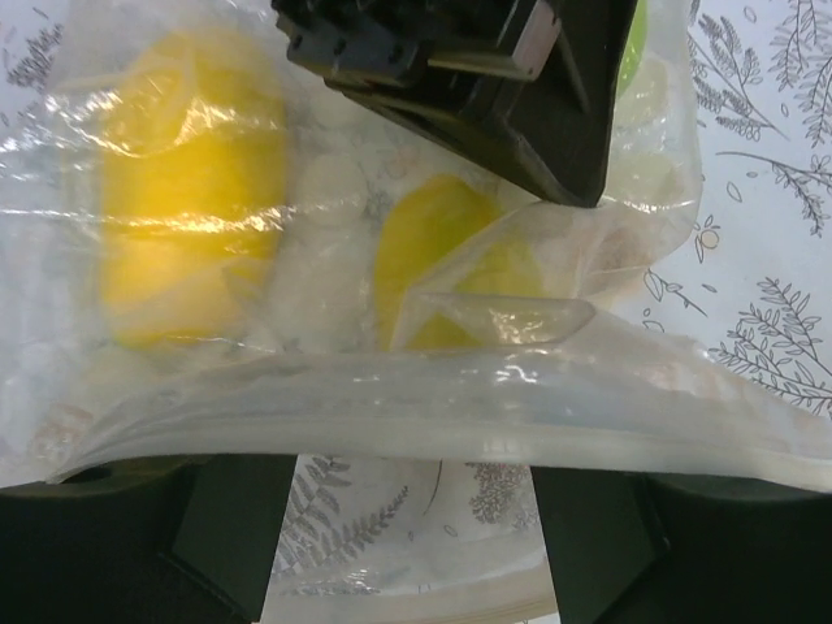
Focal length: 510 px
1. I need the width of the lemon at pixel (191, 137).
about 7.9 centimeters
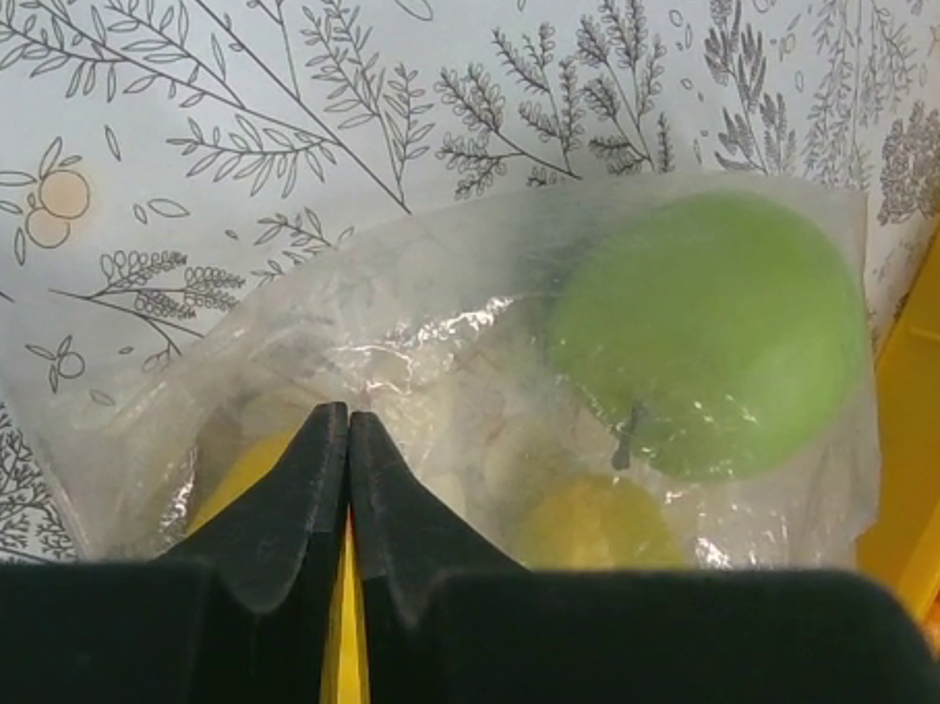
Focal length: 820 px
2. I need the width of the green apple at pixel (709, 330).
about 7.3 centimeters
